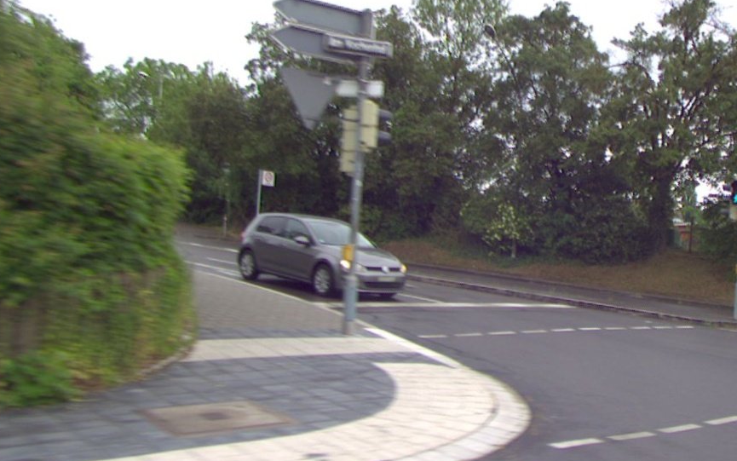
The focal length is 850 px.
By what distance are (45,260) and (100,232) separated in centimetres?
97

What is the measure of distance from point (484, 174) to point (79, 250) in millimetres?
28227

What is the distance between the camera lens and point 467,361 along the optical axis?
994cm

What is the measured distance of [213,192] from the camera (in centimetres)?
4568

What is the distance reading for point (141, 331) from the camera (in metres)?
8.47

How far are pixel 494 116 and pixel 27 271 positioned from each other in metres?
29.9

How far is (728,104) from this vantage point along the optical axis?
2672 centimetres

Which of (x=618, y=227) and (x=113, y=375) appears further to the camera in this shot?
(x=618, y=227)

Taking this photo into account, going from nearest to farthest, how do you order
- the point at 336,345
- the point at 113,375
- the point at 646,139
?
the point at 113,375 → the point at 336,345 → the point at 646,139

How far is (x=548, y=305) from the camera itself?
17.7 meters

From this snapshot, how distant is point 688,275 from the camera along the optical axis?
94.4 feet

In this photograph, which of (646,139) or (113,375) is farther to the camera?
(646,139)

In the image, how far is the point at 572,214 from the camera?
31.0 m

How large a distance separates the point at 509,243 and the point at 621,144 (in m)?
7.13

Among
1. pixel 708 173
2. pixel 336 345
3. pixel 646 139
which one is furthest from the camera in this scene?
pixel 708 173

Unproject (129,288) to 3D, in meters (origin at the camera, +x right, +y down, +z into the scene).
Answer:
(-2.24, 0.54, 8.45)

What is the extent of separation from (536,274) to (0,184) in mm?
25605

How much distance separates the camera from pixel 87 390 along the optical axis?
7.54m

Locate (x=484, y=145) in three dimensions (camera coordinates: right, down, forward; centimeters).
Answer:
(485, -339, 3476)

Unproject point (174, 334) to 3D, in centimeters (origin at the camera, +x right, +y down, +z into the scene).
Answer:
(-199, 105, 910)

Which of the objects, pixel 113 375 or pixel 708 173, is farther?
pixel 708 173

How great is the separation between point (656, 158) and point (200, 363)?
25868 millimetres

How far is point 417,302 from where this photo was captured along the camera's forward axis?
16.3 m
